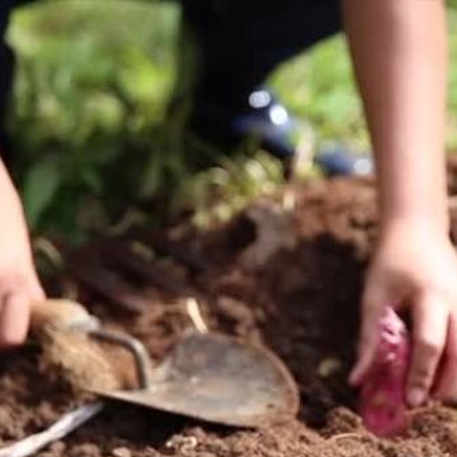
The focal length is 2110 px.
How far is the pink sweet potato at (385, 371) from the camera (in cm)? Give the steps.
Edge pixels: (388, 306), (385, 437)
Physical span: about 9.0 cm
Span in pixels = sqrt((388 - 385)^2 + (437 - 306)^2) = 131 px
Distance from the camera = focal length * physical span / span in pixels = 2110 * 9.0 / 131 = 145.0 cm
